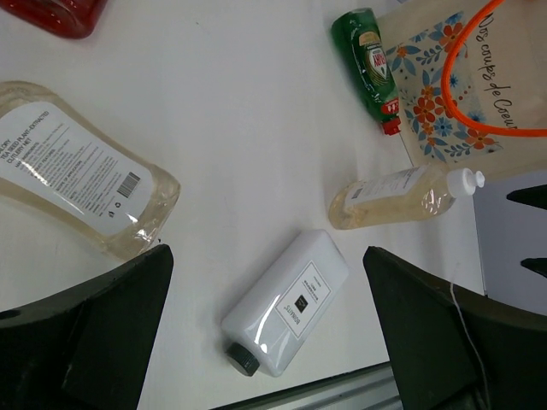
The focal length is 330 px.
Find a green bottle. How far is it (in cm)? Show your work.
Location: (355, 33)
Endpoints: (352, 79), (388, 67)
Apparent size = √((388 − 352)² + (79 − 67)²) = 38 px
Physical size ≈ 6.3 cm
Distance = focal length × physical size / apparent size = 330 × 6.3 / 38 = 54.7 cm
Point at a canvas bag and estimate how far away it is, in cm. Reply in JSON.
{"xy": [498, 80], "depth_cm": 46.6}
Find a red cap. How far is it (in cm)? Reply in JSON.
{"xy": [390, 127], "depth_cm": 56.3}
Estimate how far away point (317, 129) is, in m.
0.489
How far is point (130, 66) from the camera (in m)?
0.335
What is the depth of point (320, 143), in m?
0.488
